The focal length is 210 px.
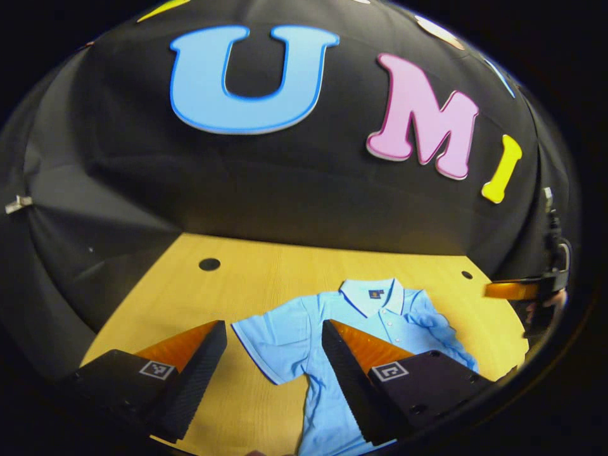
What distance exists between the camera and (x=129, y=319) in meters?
0.236

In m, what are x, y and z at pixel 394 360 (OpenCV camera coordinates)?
(0.050, 0.077, 0.076)

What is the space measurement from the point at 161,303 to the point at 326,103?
20.92 inches

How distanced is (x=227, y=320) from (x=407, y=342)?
34.6 cm

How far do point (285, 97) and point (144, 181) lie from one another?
379 mm

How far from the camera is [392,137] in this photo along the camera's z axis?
35.4 cm

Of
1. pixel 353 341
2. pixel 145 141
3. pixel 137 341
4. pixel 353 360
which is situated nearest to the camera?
pixel 353 360

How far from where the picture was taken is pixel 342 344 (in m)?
0.105

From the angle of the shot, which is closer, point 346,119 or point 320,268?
point 346,119

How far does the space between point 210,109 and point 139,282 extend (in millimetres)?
436

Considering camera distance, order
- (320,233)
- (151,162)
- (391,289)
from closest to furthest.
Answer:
(151,162) → (391,289) → (320,233)

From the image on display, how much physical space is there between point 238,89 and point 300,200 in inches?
11.73

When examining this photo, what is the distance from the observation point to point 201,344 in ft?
0.311

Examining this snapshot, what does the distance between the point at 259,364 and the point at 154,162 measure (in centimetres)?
48.7

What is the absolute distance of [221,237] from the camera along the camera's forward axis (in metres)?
0.552

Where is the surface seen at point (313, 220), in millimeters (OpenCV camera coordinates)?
(24, -20, 504)

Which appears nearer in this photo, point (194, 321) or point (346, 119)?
point (194, 321)

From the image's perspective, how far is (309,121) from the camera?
33.0cm

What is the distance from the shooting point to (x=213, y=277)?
1.336 feet

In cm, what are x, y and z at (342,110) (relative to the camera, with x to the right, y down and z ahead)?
(7.9, -24.8, 31.9)

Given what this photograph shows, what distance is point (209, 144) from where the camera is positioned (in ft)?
1.099

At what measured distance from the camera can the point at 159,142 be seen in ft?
1.016

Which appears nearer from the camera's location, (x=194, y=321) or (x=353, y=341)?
(x=353, y=341)
